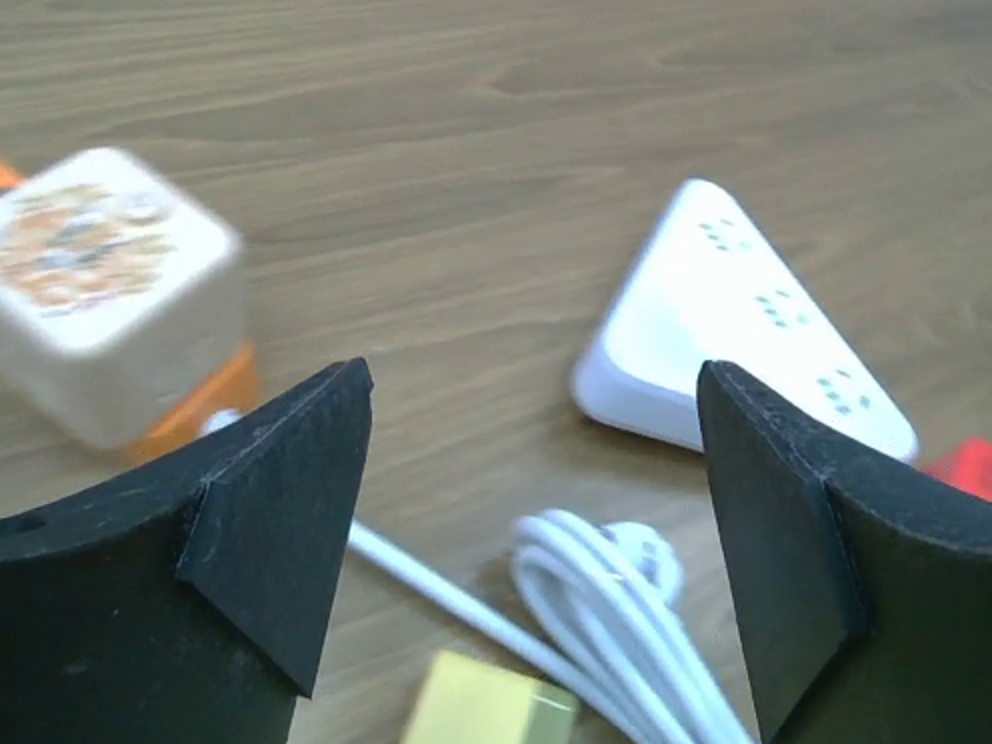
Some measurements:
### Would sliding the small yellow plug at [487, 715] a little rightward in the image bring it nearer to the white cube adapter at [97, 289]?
no

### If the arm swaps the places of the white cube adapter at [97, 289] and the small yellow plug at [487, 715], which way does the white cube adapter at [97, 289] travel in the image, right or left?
right

